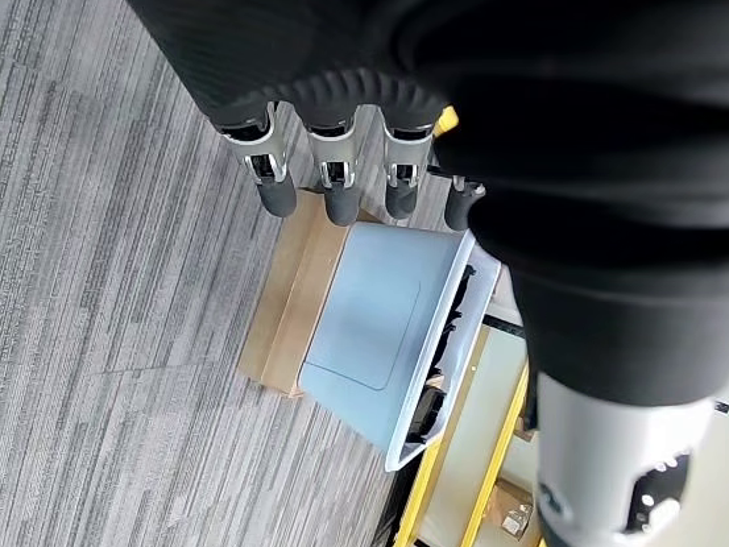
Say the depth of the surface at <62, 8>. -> 0.494 meters
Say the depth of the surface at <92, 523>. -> 0.703 meters
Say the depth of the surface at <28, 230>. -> 0.521 meters
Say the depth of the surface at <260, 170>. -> 0.153 meters
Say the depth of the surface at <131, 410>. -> 0.705 meters
